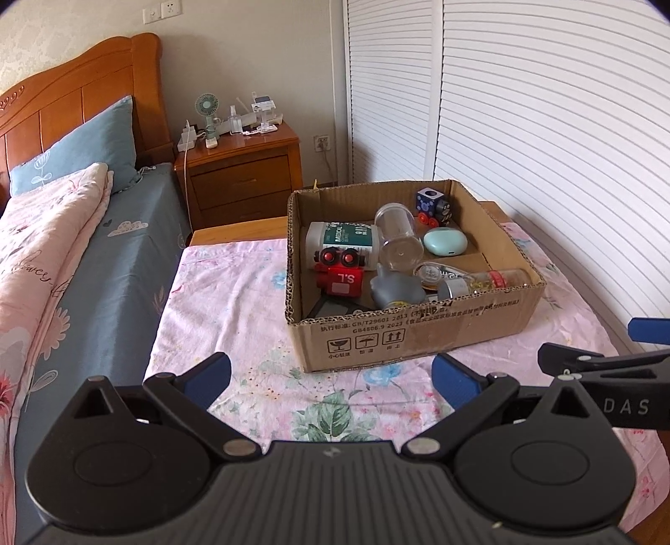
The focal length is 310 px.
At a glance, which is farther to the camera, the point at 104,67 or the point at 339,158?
the point at 339,158

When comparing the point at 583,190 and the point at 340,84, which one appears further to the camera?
the point at 340,84

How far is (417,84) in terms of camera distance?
79.2cm

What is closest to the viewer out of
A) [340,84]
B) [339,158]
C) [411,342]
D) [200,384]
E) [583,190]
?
[200,384]

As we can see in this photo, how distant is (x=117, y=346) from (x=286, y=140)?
0.912m

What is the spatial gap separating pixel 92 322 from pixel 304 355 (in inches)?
19.10

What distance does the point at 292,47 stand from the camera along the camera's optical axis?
114.2 centimetres

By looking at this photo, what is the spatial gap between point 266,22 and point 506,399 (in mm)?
1569

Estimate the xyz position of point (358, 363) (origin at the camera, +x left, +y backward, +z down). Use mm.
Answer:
(-26, -292, 78)

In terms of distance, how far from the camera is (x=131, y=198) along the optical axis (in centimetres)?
86.0

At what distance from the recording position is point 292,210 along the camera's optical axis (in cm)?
39.1

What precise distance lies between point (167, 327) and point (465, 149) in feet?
2.446

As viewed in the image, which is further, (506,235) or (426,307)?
(506,235)

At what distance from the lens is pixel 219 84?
45.05 inches

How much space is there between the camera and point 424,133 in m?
0.852

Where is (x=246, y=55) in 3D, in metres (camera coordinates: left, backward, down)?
(0.383, -1.101, -1.026)

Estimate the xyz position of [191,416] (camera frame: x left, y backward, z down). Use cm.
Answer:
(3.6, -6.9, 3.5)

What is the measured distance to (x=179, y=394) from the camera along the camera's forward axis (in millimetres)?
79

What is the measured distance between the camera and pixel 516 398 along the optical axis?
0.077m

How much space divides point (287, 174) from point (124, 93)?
806 millimetres

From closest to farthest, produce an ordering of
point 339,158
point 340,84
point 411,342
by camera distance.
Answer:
point 411,342, point 340,84, point 339,158

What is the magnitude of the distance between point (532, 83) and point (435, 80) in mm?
332

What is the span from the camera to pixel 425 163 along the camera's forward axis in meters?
0.865
